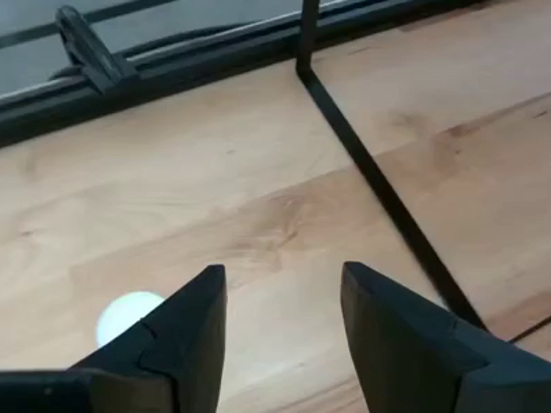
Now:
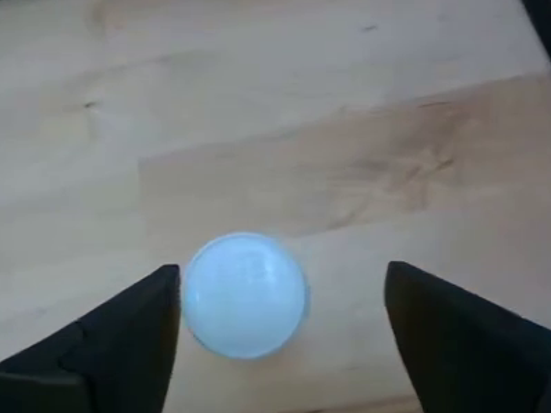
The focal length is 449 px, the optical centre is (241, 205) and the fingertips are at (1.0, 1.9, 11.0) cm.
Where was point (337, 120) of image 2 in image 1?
[213, 218]
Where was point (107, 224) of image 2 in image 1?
[47, 321]
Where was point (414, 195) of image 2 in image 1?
[273, 261]
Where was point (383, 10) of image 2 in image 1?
[238, 138]
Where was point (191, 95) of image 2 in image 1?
[106, 215]
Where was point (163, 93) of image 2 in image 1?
[84, 216]
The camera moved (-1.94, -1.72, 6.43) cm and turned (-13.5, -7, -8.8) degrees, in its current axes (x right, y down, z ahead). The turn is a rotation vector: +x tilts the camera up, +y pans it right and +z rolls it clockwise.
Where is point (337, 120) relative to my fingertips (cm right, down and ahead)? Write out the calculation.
In image 1: (213, 218)
Lens distortion: small
Without the rotation = (213, 218) rotated by (13.5, 7, 8.8) degrees = (275, 111)
Shift in x = 275 - 337 = -62 px
Pixels from centre = 275 - 241 = 34 px
Depth = (focal length × move right - pixels from centre × move ahead) / shift = (449 × (-1.94) - 34 × 6.43) / (-62) = (-871.06 - 218.62) / (-62) = -1089.68 / (-62) = 17.6 cm
Right of the camera = (x - centre x) × depth / focal length = (337 - 241) × 17.6 / 449 = 3.8 cm
Down from the camera = (y - centre y) × depth / focal length = (120 - 205) × 17.6 / 449 = -3.3 cm
Offset = (right, down, depth) - fingertips = (3.8, -3.3, 17.6) - (1.0, 1.9, 11.0) = (2.8, -5.2, 6.6) cm
Between the fingers? no
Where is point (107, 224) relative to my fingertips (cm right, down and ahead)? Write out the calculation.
In image 1: (47, 321)
Lens distortion: small
Without the rotation = (47, 321) rotated by (13.5, 7, 8.8) degrees = (107, 186)
Shift in y = 186 - 224 = -38 px
Pixels from centre = 186 - 205 = -19 px
Depth = (focal length × move down - pixels from centre × move ahead) / shift = (449 × (-1.72) - (-19) × 6.43) / (-38) = (-772.28 - (-122.17)) / (-38) = -650.11 / (-38) = 17.1 cm
Right of the camera = (x - centre x) × depth / focal length = (107 - 241) × 17.1 / 449 = -5.1 cm
Down from the camera = (y - centre y) × depth / focal length = (224 - 205) × 17.1 / 449 = 0.7 cm
Offset = (right, down, depth) - fingertips = (-5.1, 0.7, 17.1) - (1.0, 1.9, 11.0) = (-6.1, -1.2, 6.1) cm
Between the fingers? no
